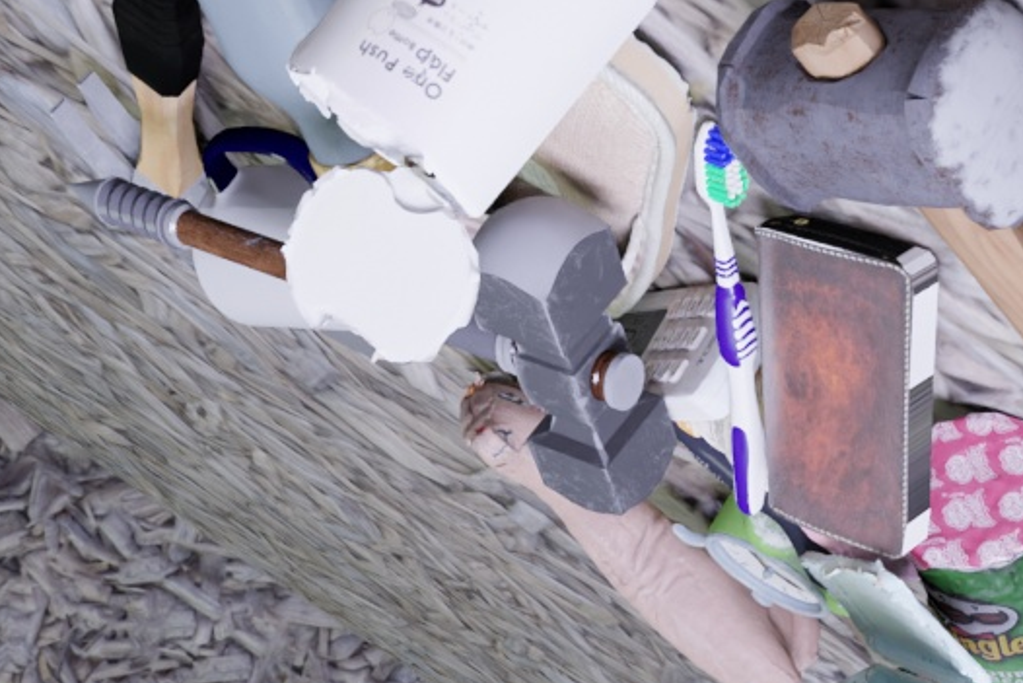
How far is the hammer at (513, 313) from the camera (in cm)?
76.3
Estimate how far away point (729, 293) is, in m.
0.685
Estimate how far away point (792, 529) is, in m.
0.866
